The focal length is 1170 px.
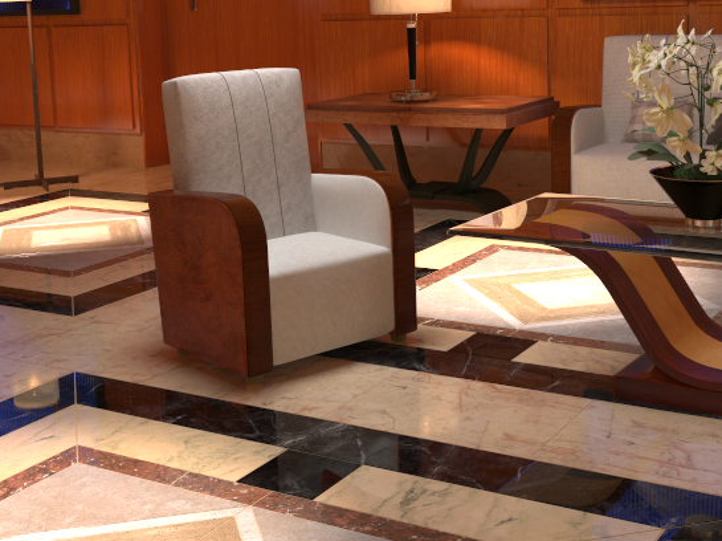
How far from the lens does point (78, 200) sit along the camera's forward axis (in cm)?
726

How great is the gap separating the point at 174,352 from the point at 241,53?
4.46 m

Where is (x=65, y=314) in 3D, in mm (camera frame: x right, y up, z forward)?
(-1176, -175, 4696)

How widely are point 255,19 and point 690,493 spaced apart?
5868mm

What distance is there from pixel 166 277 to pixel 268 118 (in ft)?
2.20

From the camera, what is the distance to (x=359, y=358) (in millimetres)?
4040

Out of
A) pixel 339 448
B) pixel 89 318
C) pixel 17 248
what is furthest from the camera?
pixel 17 248

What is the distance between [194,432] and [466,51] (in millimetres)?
4085

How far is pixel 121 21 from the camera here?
27.2 ft

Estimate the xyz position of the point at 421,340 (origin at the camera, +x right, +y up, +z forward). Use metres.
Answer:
(0.22, -0.24, 4.22)

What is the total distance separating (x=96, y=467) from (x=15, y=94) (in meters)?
6.39

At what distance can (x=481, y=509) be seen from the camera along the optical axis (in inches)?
114

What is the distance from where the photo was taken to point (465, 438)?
3325 millimetres

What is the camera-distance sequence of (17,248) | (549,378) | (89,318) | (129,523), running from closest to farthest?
1. (129,523)
2. (549,378)
3. (89,318)
4. (17,248)

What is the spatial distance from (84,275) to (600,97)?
306 cm

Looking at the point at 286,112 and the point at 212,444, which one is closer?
the point at 212,444

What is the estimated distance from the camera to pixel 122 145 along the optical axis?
338 inches

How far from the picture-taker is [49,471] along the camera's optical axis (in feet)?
10.5

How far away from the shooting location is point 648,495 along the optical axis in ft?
9.64

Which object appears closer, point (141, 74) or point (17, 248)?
point (17, 248)

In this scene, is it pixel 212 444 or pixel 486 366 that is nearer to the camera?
pixel 212 444

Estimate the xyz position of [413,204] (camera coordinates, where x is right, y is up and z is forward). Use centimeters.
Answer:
(30, 38, 675)

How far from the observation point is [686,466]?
3099 millimetres
